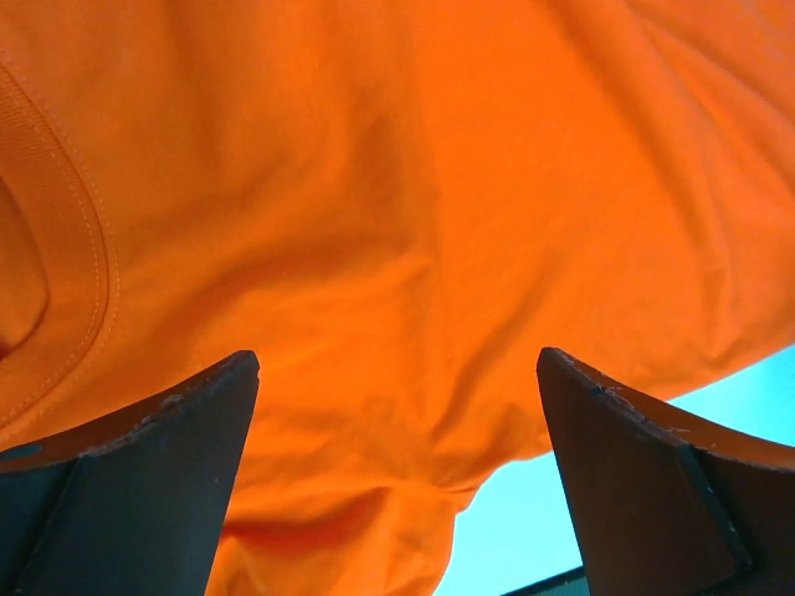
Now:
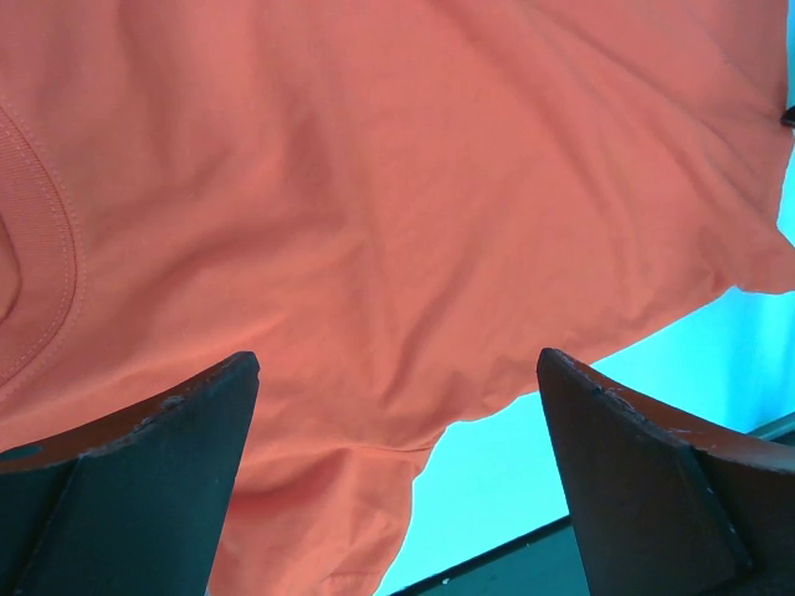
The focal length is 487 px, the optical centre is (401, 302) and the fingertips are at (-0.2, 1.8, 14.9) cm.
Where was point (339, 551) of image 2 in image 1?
[374, 594]
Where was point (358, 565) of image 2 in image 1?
out of view
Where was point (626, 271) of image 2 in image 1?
[714, 303]
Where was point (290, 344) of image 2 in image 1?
[335, 373]
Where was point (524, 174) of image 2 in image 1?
[611, 191]
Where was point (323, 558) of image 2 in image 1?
out of view
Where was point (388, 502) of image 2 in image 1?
[427, 544]
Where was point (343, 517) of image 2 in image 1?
[380, 559]
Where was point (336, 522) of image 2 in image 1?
[372, 564]
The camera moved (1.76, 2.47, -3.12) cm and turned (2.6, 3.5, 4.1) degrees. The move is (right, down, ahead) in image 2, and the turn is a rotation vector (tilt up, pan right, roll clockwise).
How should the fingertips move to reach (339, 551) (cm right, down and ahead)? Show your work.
Same point in image 1: (374, 594)
Lens distortion: small
Without the rotation = (374, 594) rotated by (-2.6, -3.5, -4.1) degrees = (365, 628)
Disparity in y = 628 − 551 = 77 px
Pixels from centre = 628 − 302 = 326 px
Depth = (focal length × move down − pixels from centre × move ahead) ÷ disparity = (487 × 2.47 − 326 × (-3.12)) ÷ 77 = (1202.89 − (-1017.12)) ÷ 77 = 2220.01 ÷ 77 = 28.8 cm
Right of the camera ≈ -3.7 cm
Down from the camera ≈ 14.9 cm
Offset = (right, down, depth) − fingertips = (-3.7, 14.9, 28.8) − (-0.2, 1.8, 14.9) = (-3.5, 13.1, 13.9) cm
Between the fingers? no
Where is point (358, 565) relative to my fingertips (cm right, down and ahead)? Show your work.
Same point in image 1: out of view, so can't triangulate
Estimated depth ≈ 31.5 cm
Right of the camera ≈ -2.8 cm
Down from the camera ≈ 17.2 cm
Offset = (right, down, depth) − fingertips = (-2.8, 17.2, 31.5) − (-0.2, 1.8, 14.9) = (-2.6, 15.4, 16.6) cm
Between the fingers? no
